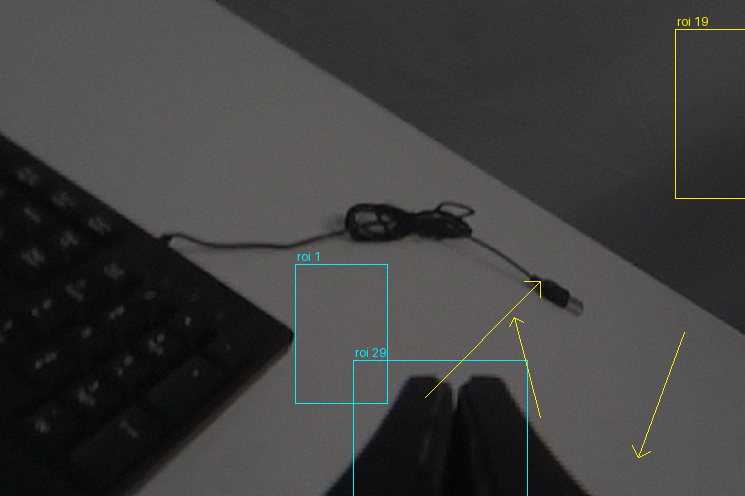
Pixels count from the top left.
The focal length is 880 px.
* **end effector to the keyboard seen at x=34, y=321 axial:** 18 centimeters
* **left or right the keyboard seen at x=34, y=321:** Left
